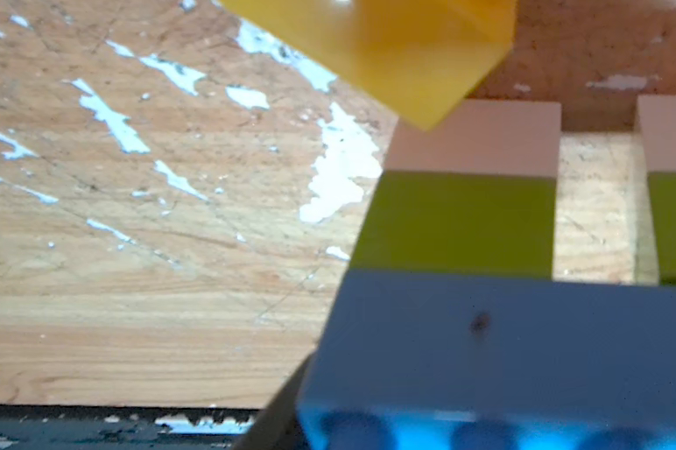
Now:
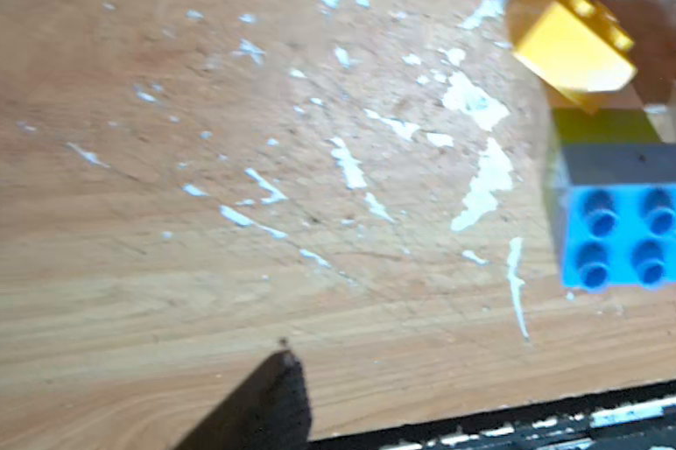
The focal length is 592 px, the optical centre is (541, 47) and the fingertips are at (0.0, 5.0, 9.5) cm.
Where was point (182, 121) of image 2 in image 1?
out of view
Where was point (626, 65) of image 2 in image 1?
[488, 46]
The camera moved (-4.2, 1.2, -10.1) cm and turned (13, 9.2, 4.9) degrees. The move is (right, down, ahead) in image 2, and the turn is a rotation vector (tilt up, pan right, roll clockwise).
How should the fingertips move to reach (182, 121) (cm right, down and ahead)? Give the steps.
Match in image 1: out of view, so can't triangulate
Estimated depth ~ 18.9 cm
Right of the camera ~ -11.5 cm
Down from the camera ~ 2.2 cm
Offset = (right, down, depth) - fingertips = (-11.5, 2.2, 18.9) - (0.0, 5.0, 9.5) = (-11.5, -2.8, 9.4) cm
Is that point where the fingertips would close? no
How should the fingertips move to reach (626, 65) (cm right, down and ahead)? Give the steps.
Match in image 1: (488, 46)
Lens distortion: small
Without the rotation = (488, 46) rotated by (-13, -9.2, -4.9) degrees = (393, 194)
Shift in x = 393 - 626 = -233 px
Pixels from centre = 393 - 541 = -148 px
Depth = (focal length * move right - pixels from centre * move ahead) / shift = (592 * (-4.2) - (-148) * (-10.1)) / (-233) = (-2486.4 - 1494.8) / (-233) = -3981.2 / (-233) = 17.1 cm
Right of the camera = (x - centre x) * depth / focal length = (626 - 541) * 17.1 / 592 = 2.5 cm
Down from the camera = (y - centre y) * depth / focal length = (65 - 47) * 17.1 / 592 = 0.5 cm
Offset = (right, down, depth) - fingertips = (2.5, 0.5, 17.1) - (0.0, 5.0, 9.5) = (2.5, -4.5, 7.6) cm
Is that point where the fingertips would close? no
